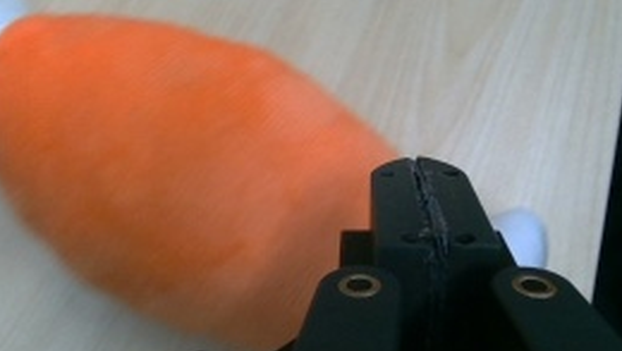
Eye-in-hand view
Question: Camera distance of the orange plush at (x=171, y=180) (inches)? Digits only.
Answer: 5.4

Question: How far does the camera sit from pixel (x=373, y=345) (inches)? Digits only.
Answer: 2.4

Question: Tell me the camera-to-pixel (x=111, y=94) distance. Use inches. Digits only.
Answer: 5.6

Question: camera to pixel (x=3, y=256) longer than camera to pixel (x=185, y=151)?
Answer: yes

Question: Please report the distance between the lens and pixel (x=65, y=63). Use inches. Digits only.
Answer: 5.7

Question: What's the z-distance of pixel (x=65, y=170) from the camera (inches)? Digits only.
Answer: 5.5

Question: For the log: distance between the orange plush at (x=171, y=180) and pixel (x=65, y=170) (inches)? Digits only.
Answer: 1.1

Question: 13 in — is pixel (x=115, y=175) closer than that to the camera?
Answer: yes

